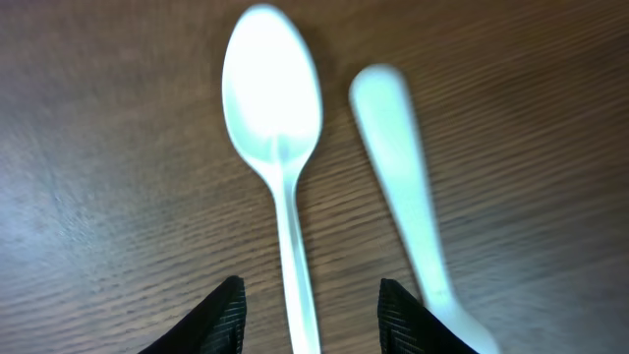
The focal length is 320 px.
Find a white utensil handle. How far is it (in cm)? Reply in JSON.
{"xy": [298, 290], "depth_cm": 13.8}
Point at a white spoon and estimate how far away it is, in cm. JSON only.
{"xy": [378, 92], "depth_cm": 12.9}
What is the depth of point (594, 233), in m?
0.146
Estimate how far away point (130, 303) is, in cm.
13.6
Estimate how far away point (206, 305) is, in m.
0.073
